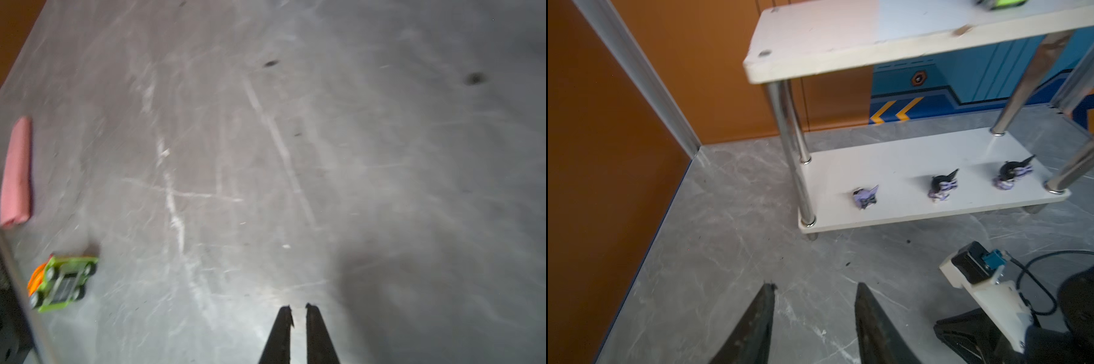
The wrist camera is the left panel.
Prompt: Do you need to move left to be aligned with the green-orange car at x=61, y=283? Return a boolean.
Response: True

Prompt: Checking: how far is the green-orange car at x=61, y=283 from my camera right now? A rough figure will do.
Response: Approximately 7 in.

